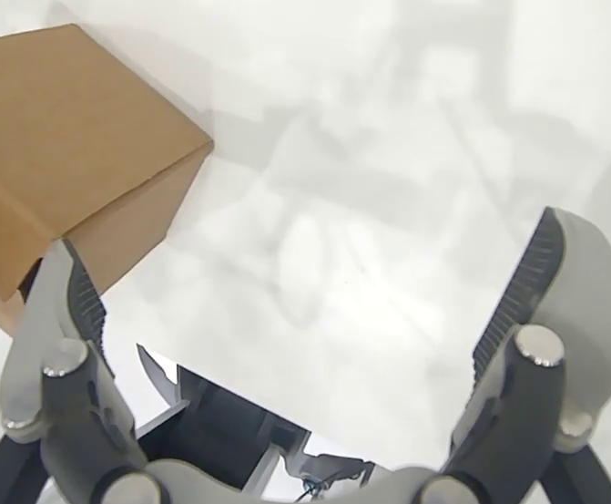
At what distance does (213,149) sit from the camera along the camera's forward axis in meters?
0.176

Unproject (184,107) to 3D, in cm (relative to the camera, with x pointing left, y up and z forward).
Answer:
(4.7, 5.9, 16.9)

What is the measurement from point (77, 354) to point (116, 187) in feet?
0.228

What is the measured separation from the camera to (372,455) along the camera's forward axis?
0.864ft

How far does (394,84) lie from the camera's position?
136 millimetres

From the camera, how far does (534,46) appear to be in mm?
118

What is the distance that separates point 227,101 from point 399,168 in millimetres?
69

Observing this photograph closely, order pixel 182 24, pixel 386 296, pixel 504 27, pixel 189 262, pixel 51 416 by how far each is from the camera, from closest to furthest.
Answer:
pixel 51 416 < pixel 504 27 < pixel 182 24 < pixel 386 296 < pixel 189 262

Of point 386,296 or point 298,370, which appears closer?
point 386,296

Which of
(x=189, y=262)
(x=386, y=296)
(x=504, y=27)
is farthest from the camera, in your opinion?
(x=189, y=262)

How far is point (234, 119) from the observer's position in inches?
6.48

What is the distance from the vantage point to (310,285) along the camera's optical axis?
0.661ft

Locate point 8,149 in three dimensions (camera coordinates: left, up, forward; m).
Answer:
(0.088, 0.030, 0.122)

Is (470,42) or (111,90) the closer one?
(470,42)

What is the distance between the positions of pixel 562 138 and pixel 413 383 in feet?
0.426

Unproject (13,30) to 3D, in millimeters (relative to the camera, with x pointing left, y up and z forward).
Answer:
(131, 100, 178)

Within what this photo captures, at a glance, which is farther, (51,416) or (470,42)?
(470,42)

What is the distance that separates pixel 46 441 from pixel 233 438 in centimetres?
84.2

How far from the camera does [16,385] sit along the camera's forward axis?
8.0cm

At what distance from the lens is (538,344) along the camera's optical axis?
3.02 inches

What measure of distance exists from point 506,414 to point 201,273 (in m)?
0.178

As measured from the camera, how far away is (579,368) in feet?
0.240

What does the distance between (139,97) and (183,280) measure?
10.4 cm
